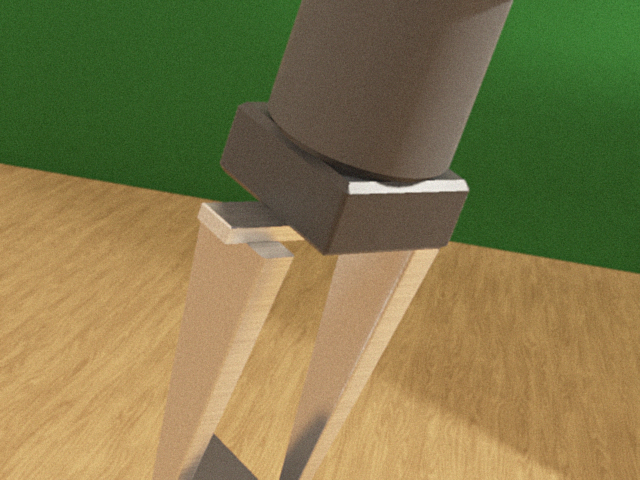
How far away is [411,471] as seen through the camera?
1.918 m

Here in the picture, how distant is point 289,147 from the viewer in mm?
528

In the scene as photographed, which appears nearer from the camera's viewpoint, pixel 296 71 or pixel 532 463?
pixel 296 71

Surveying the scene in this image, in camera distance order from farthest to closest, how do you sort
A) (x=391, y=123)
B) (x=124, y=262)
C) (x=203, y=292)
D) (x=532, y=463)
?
(x=124, y=262)
(x=532, y=463)
(x=203, y=292)
(x=391, y=123)

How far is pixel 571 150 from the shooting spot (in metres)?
3.322

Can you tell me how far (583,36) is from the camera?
3282 mm

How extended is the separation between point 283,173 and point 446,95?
0.057 m

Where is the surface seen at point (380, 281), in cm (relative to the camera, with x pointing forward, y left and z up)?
(57.6, -2.0, -1.4)

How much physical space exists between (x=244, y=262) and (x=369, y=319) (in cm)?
6.9

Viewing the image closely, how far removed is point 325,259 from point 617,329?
0.528 meters

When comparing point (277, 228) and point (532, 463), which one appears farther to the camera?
point (532, 463)

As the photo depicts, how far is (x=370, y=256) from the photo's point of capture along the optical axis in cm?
58.0

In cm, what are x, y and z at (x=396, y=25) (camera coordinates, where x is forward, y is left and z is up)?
(49.8, -2.2, 6.2)

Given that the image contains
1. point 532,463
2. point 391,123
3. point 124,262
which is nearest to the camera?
point 391,123

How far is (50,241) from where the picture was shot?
2809 mm

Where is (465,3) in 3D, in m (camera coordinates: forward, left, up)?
(0.498, -0.042, 0.068)

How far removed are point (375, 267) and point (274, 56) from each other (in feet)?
9.196

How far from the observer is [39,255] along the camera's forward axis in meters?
2.695

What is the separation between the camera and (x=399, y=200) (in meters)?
0.526

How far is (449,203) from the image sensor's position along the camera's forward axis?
0.542 metres

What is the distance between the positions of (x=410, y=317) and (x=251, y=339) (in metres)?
2.136

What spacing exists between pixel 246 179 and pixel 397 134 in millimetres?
57
